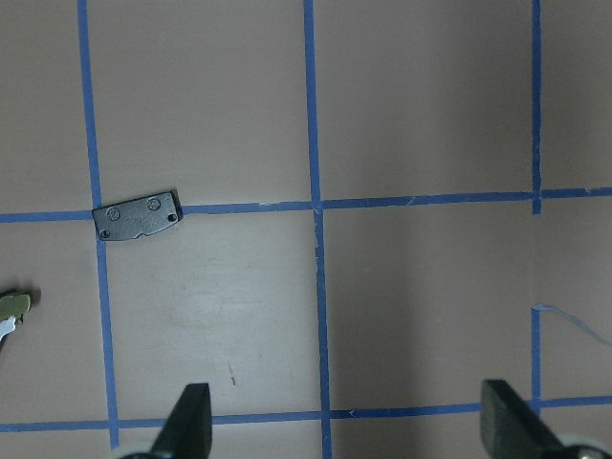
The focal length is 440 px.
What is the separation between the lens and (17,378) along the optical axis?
49.8 cm

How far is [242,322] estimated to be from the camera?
0.497 m

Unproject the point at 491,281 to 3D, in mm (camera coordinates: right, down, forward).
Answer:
(205, 56, 497)

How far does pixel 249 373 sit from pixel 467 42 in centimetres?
43.5

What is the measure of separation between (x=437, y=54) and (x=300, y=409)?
0.422 metres

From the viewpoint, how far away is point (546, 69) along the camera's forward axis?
0.479 meters

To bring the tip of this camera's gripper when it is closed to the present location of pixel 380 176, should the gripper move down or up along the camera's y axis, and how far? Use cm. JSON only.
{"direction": "up", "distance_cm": 11.8}

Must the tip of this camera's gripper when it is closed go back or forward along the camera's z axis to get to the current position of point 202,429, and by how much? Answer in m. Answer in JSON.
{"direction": "back", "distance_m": 0.026}

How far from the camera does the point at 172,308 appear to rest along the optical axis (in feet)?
1.622

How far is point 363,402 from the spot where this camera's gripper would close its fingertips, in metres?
0.374

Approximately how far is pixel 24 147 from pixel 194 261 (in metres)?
0.220

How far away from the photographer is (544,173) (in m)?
0.488

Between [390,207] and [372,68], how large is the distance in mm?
151

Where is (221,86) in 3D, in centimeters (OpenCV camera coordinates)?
(-9.4, -15.6, 47.6)

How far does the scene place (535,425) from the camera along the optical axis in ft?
0.376

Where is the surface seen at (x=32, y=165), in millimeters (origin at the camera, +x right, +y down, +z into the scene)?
(-300, -71, 480)

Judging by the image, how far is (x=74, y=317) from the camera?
49.4 centimetres

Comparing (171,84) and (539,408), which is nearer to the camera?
(171,84)

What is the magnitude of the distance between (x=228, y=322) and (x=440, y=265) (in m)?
0.246

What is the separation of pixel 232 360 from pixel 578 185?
430mm

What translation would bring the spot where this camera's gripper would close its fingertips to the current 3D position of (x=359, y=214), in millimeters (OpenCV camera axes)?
(43, -76, 329)

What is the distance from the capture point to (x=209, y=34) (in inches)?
18.58

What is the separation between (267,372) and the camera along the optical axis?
0.501m
